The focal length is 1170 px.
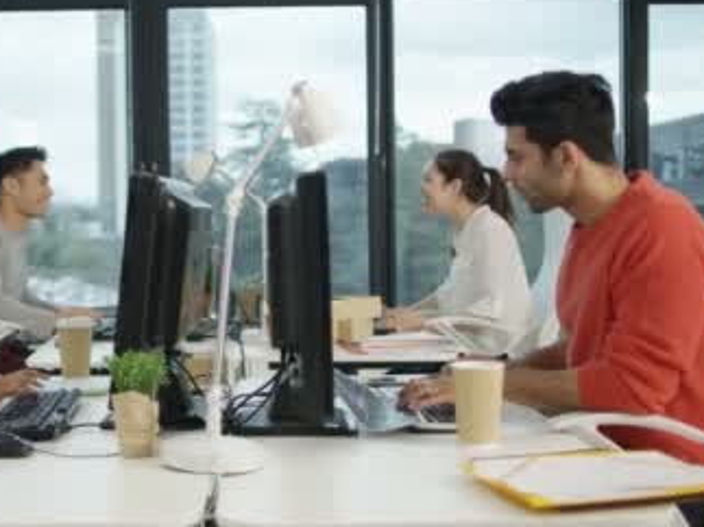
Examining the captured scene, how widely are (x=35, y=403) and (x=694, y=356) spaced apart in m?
1.22

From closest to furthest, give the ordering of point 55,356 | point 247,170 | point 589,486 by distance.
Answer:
1. point 589,486
2. point 247,170
3. point 55,356

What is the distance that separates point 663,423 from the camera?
2025 mm

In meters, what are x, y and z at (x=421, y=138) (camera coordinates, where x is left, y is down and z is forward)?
(-0.33, -0.61, 5.70)

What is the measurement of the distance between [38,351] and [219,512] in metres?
2.15

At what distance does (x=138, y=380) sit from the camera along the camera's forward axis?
5.73 ft

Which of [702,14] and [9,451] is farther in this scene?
[702,14]

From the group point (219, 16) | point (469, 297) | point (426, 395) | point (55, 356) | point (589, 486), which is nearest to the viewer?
point (589, 486)

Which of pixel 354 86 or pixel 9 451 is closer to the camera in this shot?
pixel 9 451

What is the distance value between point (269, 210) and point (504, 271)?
209cm

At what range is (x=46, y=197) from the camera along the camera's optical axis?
433 cm

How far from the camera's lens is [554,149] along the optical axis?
239cm

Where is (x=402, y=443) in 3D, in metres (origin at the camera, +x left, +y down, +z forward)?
(-0.08, 0.29, 1.92)

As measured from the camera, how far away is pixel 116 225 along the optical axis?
18.7 feet

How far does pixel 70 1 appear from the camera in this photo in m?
5.50

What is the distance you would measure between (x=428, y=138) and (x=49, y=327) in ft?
7.78

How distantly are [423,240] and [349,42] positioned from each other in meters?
1.03

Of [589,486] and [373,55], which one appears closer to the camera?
[589,486]

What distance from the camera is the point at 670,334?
2143 mm

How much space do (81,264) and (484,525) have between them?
180 inches

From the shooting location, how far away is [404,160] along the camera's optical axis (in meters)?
5.70

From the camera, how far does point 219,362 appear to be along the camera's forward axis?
1.74m

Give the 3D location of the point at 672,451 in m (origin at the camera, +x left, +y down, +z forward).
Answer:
(-0.58, 0.34, 2.19)
